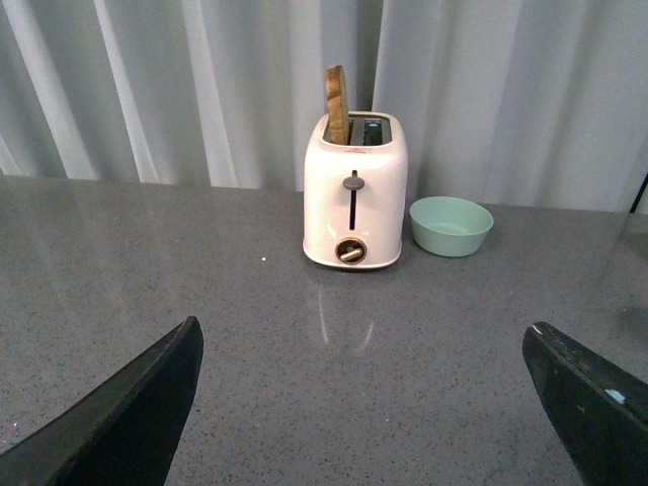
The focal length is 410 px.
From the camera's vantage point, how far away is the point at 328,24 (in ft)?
1.931

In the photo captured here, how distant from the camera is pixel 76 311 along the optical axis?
47.9 centimetres

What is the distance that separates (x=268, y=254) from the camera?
0.587m

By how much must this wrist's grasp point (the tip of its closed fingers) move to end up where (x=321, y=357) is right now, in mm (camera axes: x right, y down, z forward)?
(-11, 90, 312)

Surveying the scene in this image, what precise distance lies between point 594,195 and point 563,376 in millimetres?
763

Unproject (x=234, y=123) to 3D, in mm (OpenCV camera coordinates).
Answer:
(-156, -220, 705)

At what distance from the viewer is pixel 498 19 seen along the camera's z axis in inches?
22.29

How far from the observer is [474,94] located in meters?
0.631

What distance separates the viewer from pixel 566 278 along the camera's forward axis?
1.761ft

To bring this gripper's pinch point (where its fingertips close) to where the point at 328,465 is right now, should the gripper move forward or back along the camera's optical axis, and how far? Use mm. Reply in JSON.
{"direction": "forward", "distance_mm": 214}

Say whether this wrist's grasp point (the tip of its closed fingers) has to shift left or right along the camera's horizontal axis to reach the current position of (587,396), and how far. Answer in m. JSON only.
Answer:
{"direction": "right", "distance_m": 0.043}

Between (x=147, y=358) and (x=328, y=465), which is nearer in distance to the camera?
(x=147, y=358)

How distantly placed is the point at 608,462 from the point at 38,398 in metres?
0.446

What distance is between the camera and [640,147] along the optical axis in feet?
2.117

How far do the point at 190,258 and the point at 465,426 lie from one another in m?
0.412

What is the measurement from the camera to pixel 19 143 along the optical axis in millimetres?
801

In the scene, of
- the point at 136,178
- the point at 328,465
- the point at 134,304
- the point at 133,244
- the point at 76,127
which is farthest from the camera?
the point at 136,178

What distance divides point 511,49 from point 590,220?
0.321 meters

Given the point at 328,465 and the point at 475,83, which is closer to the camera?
the point at 328,465

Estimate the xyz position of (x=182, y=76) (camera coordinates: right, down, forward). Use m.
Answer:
(-0.243, -0.298, 0.694)

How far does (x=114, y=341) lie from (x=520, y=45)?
0.669 meters

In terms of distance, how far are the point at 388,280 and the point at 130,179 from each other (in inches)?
23.71

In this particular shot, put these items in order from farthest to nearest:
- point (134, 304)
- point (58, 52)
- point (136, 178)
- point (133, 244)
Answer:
point (136, 178), point (58, 52), point (133, 244), point (134, 304)

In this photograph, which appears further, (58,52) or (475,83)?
(58,52)

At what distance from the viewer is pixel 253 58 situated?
667mm

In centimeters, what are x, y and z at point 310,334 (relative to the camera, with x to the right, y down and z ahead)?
(-1.4, 9.4, 44.3)

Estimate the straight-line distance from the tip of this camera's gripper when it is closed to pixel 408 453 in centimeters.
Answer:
27.2
